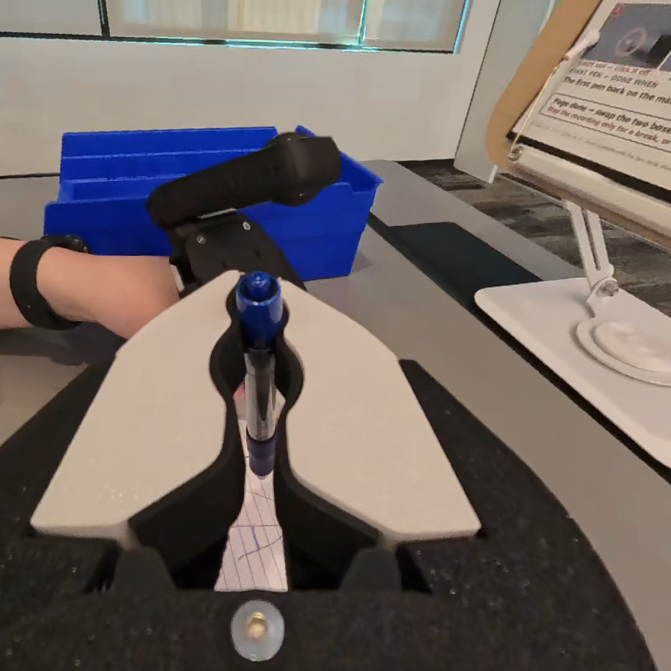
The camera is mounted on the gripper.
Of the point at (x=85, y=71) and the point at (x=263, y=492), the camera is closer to the point at (x=263, y=492).
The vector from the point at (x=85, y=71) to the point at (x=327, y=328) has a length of 2886 millimeters.
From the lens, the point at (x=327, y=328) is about 104 millimeters away.
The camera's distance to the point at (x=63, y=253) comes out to 264 millimeters.
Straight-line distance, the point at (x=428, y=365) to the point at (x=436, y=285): 134 millimeters.
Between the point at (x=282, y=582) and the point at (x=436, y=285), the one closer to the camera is the point at (x=282, y=582).
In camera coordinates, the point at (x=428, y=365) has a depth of 370 millimeters.
